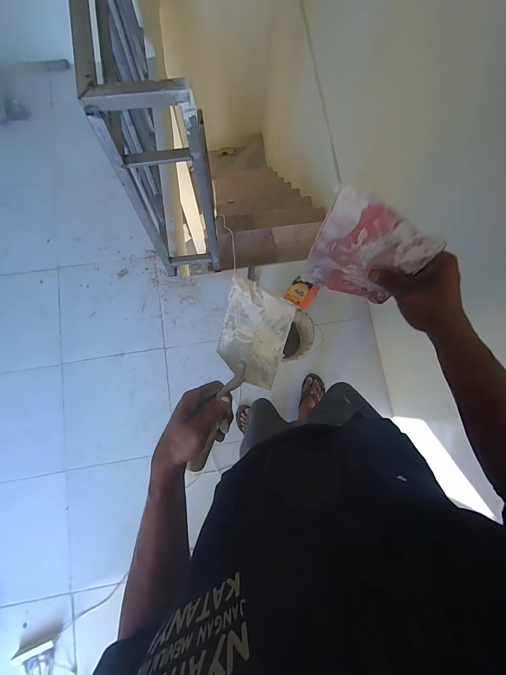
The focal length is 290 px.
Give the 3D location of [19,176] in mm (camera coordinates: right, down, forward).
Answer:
(-1380, -949, 1699)

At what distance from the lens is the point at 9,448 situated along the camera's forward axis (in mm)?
1331

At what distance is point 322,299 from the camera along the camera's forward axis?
1.440m

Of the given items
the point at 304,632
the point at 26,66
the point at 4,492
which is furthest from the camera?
the point at 26,66

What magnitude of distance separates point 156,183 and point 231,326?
1.307 m

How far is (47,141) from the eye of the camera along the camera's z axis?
1652mm

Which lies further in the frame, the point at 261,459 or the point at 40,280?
the point at 40,280

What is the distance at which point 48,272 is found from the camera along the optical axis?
4.913 ft

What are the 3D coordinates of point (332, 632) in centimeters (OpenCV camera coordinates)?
(12.9, 48.1, 47.0)

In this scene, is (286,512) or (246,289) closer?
(246,289)

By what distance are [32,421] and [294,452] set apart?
1.362m

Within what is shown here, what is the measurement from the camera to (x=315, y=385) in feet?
4.555

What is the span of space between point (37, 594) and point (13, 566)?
17.2cm

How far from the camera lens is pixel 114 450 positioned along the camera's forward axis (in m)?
1.341

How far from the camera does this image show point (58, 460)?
4.351 ft

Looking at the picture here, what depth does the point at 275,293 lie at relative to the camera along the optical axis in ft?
4.968

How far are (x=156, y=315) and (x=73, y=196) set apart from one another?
865 millimetres

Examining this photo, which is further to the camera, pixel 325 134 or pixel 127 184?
pixel 325 134

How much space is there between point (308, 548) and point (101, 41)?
1412 millimetres

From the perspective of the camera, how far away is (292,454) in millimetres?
596

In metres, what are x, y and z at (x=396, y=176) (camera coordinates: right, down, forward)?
(0.535, -0.599, 1.073)

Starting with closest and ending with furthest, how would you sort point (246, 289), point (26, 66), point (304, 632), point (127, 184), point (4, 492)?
point (246, 289), point (304, 632), point (127, 184), point (4, 492), point (26, 66)

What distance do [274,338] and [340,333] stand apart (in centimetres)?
117.6
